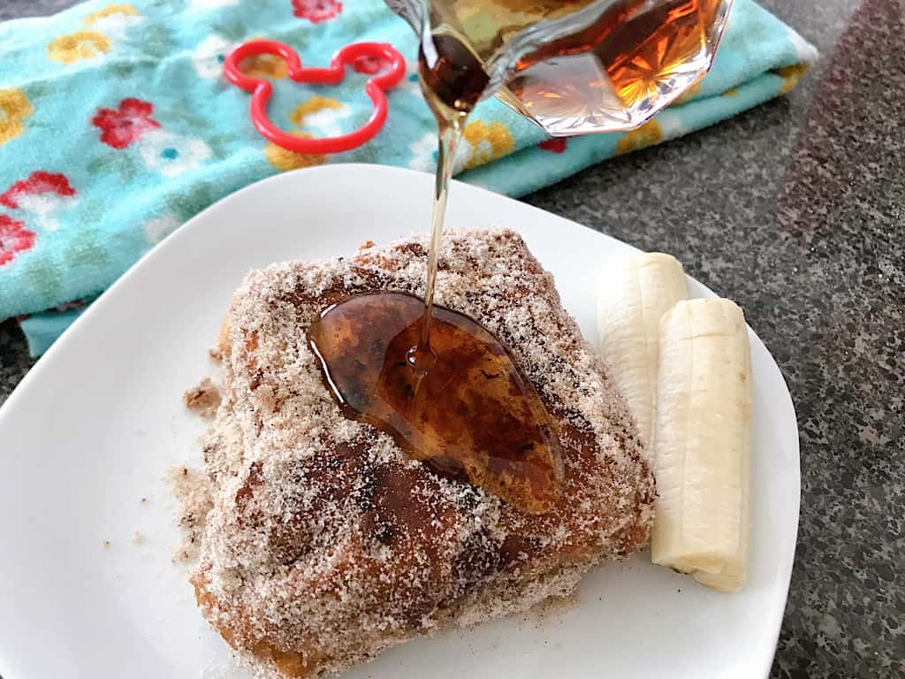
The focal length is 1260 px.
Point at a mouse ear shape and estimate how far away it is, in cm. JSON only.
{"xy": [317, 78], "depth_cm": 52.2}
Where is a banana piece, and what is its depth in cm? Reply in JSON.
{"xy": [703, 443], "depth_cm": 39.4}
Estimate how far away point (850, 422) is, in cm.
45.0
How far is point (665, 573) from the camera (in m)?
0.394
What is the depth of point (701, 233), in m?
0.504
